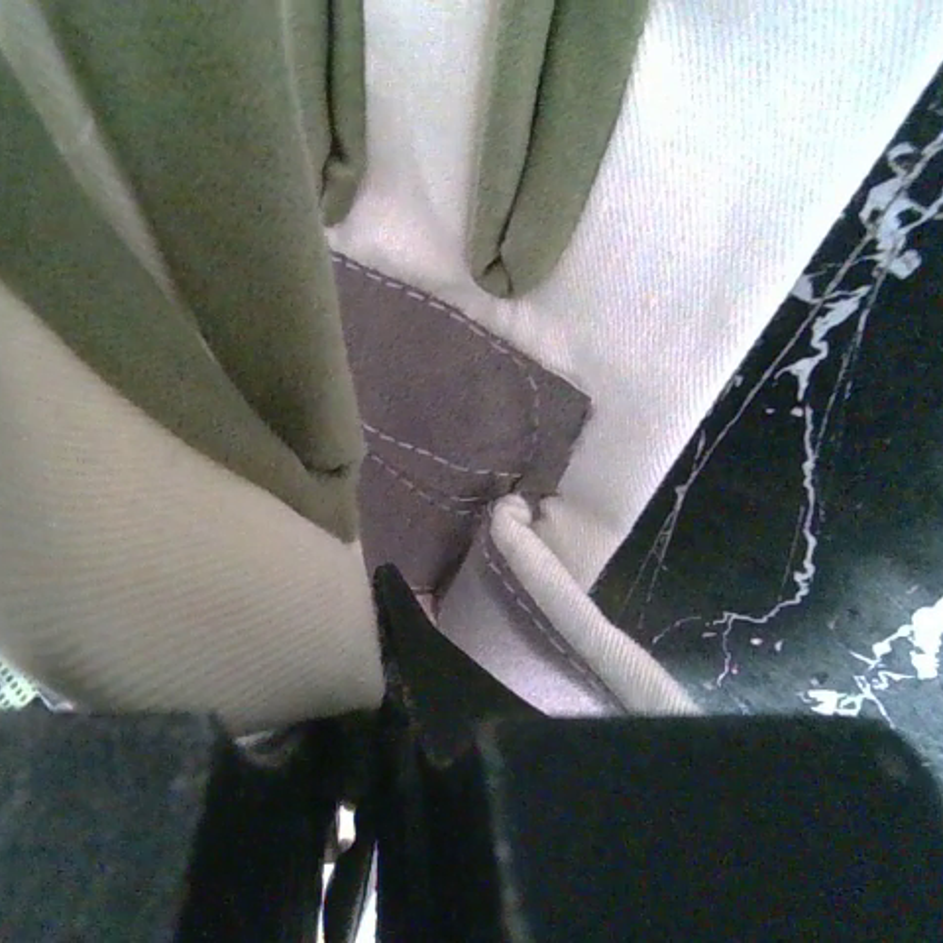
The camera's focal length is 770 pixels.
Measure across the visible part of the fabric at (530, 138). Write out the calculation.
True span ≈ 1.7 cm
Opposite edges: (481, 126), (601, 155)
Span in pixels = √((601 - 481)² + (155 - 126)²) = 123 px
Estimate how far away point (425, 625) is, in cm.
10.9
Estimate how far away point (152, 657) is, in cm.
6.3
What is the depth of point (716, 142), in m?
0.091
